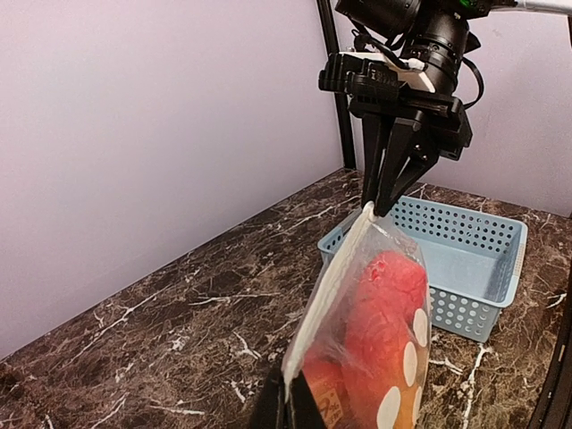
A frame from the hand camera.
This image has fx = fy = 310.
(1) Any idea how far the surface at [227, 57] is from the surface at [37, 260] in metres? Format: JSON
Solution: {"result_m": 0.637}
(2) Tell me the distance from the viewpoint to the surface at [224, 286]. Report lengths in metres. Format: JSON
Solution: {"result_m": 0.557}
(3) Next: the surface at [37, 260] or the surface at [227, 57], which is closer to the camera? Format: JSON
Solution: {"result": "surface at [37, 260]"}
(4) Which has the larger depth value, the surface at [272, 258] or the surface at [166, 337]? Format: JSON
Solution: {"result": "surface at [272, 258]"}
(5) depth of the surface at [475, 63]
Report lengths in metres. Format: JSON
Solution: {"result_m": 0.575}
(6) Find the depth of the surface at [214, 297]. Report lengths in metres. Format: JSON
Solution: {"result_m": 0.535}
